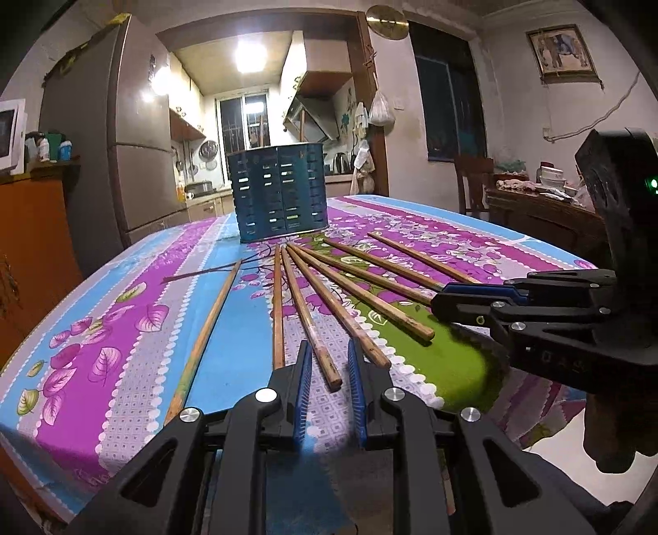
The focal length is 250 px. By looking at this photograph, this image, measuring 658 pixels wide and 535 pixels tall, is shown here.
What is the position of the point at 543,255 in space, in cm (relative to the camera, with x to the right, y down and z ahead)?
(27.1, -3.1, 23.3)

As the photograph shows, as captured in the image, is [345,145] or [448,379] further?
[345,145]

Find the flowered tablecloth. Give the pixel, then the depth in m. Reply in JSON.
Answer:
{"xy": [123, 329], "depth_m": 0.167}

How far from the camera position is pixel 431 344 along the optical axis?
0.13 meters

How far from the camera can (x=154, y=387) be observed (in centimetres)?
11.1

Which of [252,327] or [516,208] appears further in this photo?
[516,208]

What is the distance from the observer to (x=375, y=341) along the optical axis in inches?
5.55

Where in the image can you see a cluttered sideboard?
(543, 206)

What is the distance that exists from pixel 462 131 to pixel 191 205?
227.0 cm

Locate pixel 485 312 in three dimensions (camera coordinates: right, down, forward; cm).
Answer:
(8.5, 1.8, 11.6)

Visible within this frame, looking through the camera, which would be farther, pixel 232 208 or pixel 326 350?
pixel 232 208

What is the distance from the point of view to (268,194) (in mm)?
348

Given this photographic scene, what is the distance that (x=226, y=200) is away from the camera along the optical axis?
293.4 centimetres

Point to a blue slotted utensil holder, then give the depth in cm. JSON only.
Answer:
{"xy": [282, 191], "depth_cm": 35.2}

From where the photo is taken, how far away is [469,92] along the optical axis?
60.93 inches

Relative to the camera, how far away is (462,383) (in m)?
0.10

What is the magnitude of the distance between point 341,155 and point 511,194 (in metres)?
1.51

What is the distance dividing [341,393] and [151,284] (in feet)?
0.90

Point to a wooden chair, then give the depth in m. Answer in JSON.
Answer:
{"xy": [473, 181], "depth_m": 1.691}

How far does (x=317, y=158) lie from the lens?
0.35 meters

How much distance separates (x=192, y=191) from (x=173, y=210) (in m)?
1.85
